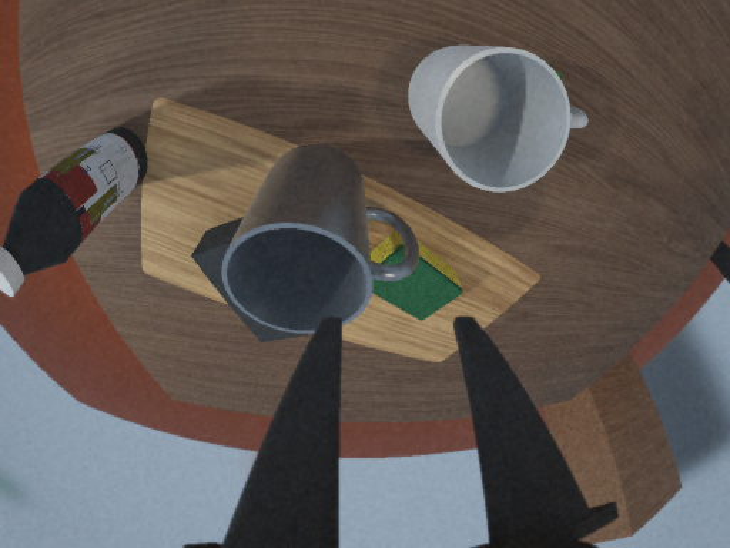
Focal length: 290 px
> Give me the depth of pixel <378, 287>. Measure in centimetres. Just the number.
27.5
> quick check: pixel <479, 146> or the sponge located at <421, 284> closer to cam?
pixel <479, 146>
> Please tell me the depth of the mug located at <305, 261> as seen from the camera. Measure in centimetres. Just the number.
22.9
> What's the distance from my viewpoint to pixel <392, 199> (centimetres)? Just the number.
24.7
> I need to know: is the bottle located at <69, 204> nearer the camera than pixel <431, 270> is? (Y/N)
Y
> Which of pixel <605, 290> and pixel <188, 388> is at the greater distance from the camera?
pixel <188, 388>
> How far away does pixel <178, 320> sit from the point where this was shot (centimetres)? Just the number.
35.4
